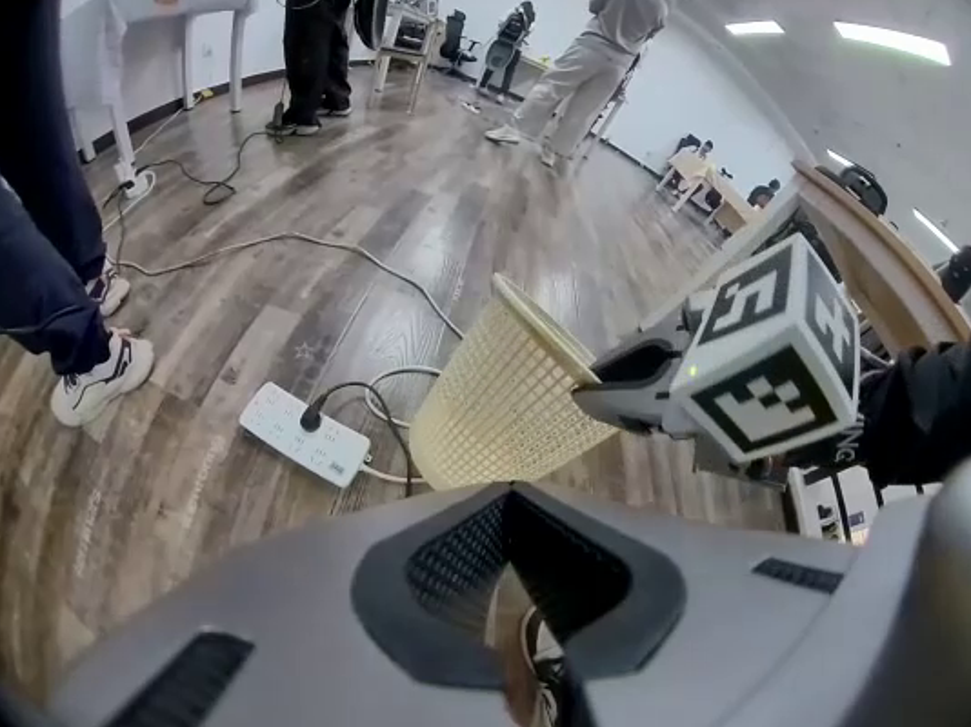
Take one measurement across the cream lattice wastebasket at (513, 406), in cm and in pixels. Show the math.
Real size: about 17.2 cm
Edge pixels: (446, 369), (589, 449)
Size in pixels = sqrt((589 - 446)^2 + (449 - 369)^2) = 164 px
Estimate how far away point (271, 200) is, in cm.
62.8
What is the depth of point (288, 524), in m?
0.313
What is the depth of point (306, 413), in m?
0.374
